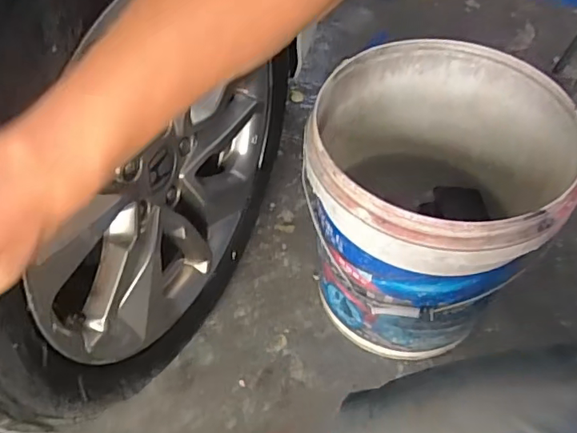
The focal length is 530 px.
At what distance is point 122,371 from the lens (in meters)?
0.636

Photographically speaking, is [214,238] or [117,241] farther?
[214,238]

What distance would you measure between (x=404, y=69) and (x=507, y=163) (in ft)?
0.626

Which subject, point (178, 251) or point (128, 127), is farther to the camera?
point (178, 251)

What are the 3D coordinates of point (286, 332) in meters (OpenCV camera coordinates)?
(-0.003, 0.181, 0.828)

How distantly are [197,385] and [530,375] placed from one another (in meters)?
0.465

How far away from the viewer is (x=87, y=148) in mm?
289

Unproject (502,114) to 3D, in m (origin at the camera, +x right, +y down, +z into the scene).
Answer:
(0.282, -0.134, 0.707)

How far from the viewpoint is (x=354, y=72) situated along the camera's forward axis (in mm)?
673

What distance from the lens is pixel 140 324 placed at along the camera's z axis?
665mm

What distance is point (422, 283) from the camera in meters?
0.612

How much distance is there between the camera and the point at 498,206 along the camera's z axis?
754 mm

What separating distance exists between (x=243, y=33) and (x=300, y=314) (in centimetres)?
62.7

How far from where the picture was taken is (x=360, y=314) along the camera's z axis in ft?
2.388

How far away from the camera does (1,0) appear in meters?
0.349

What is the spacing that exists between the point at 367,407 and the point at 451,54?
45.6 centimetres

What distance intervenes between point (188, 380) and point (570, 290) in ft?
2.059

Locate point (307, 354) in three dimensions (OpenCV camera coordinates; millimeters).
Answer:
(29, 211, 808)

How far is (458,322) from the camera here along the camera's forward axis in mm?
713

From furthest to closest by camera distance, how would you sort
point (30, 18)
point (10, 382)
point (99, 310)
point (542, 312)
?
point (542, 312) > point (99, 310) > point (10, 382) > point (30, 18)

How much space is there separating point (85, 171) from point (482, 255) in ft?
1.291

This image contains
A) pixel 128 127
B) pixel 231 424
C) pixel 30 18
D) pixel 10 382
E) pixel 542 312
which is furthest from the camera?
pixel 542 312

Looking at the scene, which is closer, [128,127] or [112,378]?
[128,127]
